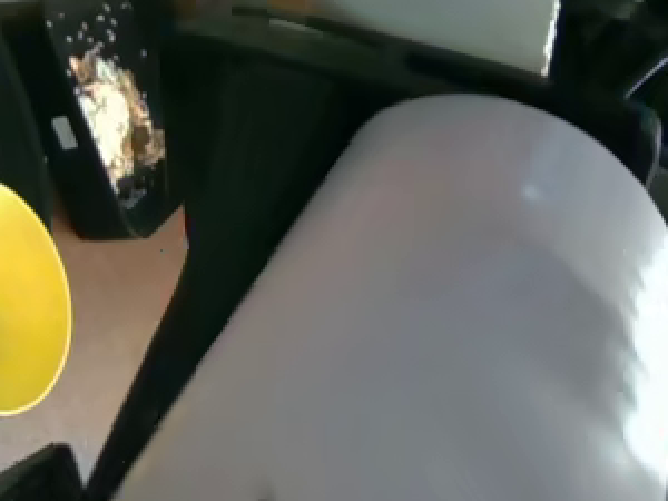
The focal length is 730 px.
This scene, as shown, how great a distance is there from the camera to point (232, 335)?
0.090 meters

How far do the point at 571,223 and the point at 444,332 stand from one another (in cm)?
3.1

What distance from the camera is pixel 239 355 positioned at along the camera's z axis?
85 mm

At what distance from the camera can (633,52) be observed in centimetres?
20.0

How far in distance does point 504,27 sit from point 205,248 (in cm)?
6.7

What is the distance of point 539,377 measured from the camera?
0.257 feet

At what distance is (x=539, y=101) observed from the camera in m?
0.131

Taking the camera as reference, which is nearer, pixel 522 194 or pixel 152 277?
pixel 522 194

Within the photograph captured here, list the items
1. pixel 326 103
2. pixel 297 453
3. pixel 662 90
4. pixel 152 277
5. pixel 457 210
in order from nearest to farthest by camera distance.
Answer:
pixel 297 453 → pixel 457 210 → pixel 326 103 → pixel 662 90 → pixel 152 277

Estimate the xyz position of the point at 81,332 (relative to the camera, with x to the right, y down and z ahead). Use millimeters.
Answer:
(-176, 57, 532)

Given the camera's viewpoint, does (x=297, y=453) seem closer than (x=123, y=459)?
Yes

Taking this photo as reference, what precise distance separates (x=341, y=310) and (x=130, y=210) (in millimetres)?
531

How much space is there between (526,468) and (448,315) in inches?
0.77

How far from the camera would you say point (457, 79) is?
0.433 feet

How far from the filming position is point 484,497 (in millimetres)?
67

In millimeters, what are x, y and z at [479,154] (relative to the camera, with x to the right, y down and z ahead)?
(22, -14, 106)

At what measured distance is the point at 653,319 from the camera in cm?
9.7

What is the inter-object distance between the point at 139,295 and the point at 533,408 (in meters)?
0.577

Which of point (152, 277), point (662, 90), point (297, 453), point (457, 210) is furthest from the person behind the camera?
point (152, 277)

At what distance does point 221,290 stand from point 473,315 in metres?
0.040

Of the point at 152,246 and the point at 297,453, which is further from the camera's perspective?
the point at 152,246

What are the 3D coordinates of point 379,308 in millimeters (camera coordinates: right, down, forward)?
(5, 7, 84)

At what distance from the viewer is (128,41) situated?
69.4cm
